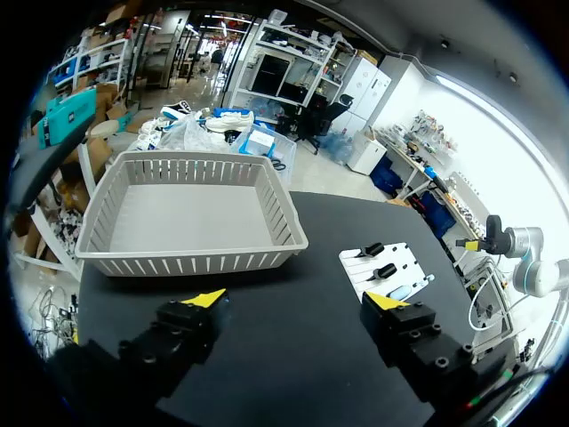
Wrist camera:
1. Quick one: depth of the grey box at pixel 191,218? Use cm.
approximately 30.9 centimeters
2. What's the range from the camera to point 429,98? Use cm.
approximately 237.9 centimeters
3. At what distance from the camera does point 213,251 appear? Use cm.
approximately 20.5 centimeters
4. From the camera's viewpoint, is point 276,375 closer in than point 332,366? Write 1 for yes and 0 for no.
1
